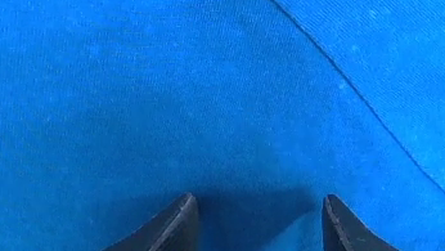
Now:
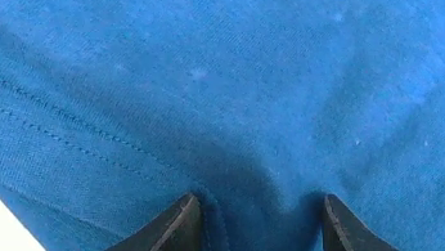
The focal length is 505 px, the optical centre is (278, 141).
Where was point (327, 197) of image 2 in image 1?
on the gripper
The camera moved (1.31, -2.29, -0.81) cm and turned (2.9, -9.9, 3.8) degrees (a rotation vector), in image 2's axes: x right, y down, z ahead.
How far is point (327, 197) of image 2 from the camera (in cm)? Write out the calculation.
In image 1: it moves with the camera, so can't triangulate
Estimated depth: about 14.0 cm
